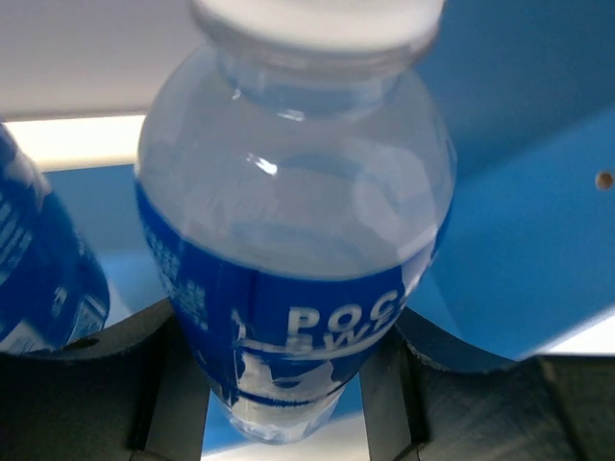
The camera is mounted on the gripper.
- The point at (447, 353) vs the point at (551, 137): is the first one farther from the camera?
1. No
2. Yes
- 1.
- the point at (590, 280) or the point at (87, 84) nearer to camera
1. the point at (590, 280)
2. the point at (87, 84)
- 1.
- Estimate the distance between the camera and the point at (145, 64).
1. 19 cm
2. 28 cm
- 2.
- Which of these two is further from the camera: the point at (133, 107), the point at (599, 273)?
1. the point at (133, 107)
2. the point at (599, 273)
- 1.
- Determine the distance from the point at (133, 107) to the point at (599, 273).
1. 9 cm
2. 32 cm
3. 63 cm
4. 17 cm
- 2.
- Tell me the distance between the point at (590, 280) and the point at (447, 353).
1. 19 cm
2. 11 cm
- 2.
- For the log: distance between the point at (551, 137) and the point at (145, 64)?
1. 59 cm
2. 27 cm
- 2.
